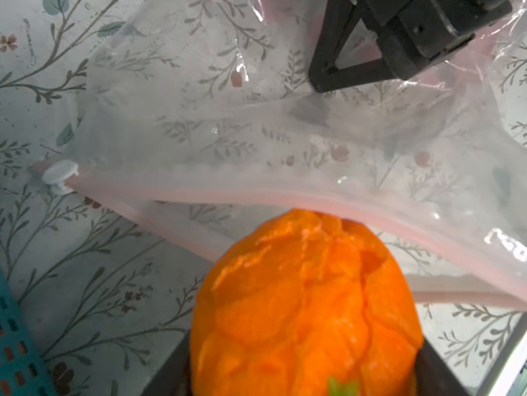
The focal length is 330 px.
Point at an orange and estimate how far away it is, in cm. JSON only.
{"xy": [306, 342], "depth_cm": 6.9}
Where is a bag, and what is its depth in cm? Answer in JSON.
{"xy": [210, 143], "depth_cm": 20.3}
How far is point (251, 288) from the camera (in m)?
0.076
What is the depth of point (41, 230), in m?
0.179
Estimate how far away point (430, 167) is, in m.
0.222
